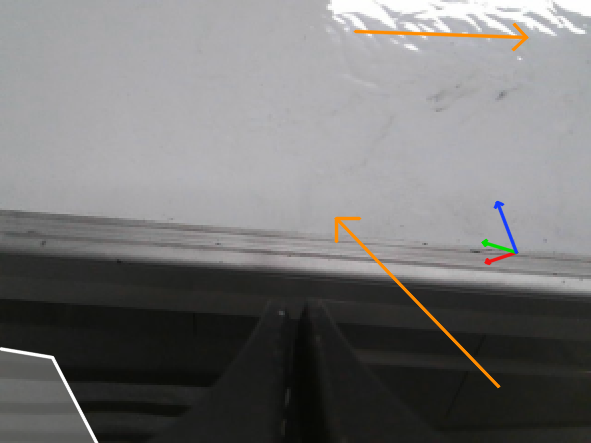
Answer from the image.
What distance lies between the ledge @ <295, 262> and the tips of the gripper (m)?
Around 0.080 m to the ledge @ <295, 262>.
